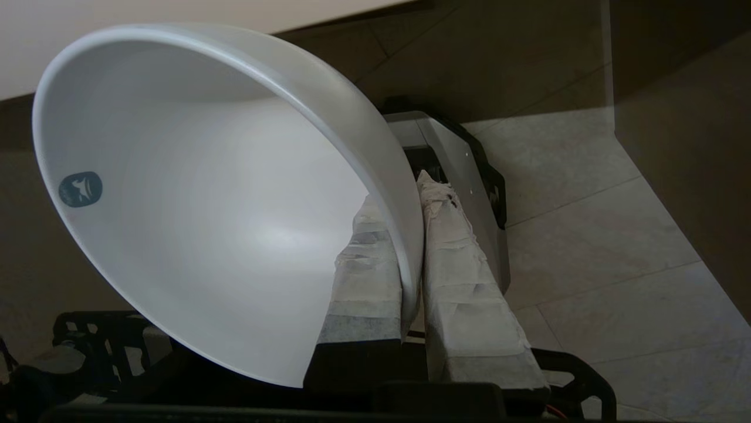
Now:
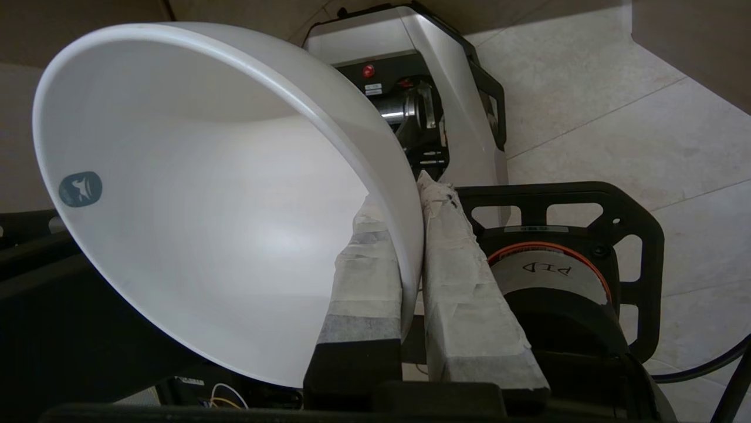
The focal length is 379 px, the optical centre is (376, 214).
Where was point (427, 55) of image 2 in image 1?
[437, 149]
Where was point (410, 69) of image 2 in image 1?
[422, 159]
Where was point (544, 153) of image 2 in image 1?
[540, 223]
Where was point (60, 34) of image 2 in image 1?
hidden
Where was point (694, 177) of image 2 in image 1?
[675, 249]
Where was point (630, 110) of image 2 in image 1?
[616, 191]
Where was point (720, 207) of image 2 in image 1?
[699, 277]
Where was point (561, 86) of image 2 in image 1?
[555, 168]
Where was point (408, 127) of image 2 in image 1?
hidden
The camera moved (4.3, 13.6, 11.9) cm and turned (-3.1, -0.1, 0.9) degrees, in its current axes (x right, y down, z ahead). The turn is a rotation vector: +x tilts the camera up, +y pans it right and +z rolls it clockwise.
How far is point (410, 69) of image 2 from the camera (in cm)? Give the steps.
Same point in image 1: (422, 159)
Lens distortion: small
Without the rotation = (422, 159) rotated by (3.1, 0.1, -0.9) degrees = (422, 137)
Shift in y = 137 - 69 = 68 px
Pixels from centre = 137 - 214 = -77 px
Depth = (focal length · move down - pixels from centre · move ahead) / shift = (379 · 13.6 - (-77) · 11.9) / 68 = (5154.4 - (-916.3)) / 68 = 6070.7 / 68 = 89.3 cm
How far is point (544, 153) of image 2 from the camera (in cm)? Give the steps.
Same point in image 1: (540, 223)
Lens distortion: small
Without the rotation = (540, 223) rotated by (3.1, 0.1, -0.9) degrees = (541, 200)
Shift in y = 200 - 153 = 47 px
Pixels from centre = 200 - 214 = -14 px
Depth = (focal length · move down - pixels from centre · move ahead) / shift = (379 · 13.6 - (-14) · 11.9) / 47 = (5154.4 - (-166.6)) / 47 = 5321 / 47 = 113.2 cm
